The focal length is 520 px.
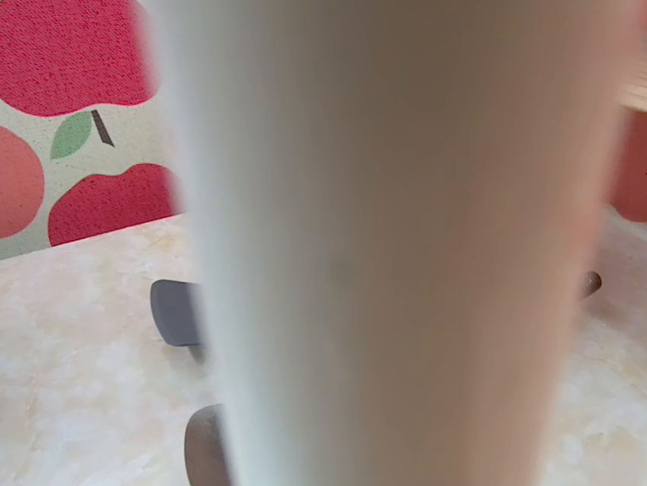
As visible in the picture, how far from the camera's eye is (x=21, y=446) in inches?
15.92

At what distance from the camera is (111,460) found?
0.386m

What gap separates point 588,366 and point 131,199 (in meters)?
0.586

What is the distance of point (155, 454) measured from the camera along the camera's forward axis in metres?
0.388

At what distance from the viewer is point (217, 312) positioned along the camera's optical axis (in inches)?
2.60

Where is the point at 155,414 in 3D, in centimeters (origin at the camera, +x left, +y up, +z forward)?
(13.2, -12.9, 42.0)

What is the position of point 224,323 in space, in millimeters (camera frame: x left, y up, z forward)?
(12, -9, 65)

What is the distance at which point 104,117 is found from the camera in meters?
0.665

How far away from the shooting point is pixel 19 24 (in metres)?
0.595

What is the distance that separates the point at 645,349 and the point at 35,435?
51.8 centimetres

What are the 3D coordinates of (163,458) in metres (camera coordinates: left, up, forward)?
(0.116, -0.149, 0.384)

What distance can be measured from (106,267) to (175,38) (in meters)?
0.586

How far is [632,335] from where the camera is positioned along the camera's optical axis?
0.455 m

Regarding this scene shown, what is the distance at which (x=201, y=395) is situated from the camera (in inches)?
17.05

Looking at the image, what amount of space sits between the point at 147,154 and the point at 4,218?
0.180 meters

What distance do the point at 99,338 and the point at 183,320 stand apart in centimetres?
9.7

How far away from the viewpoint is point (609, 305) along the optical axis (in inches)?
19.41

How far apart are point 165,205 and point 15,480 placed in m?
0.414
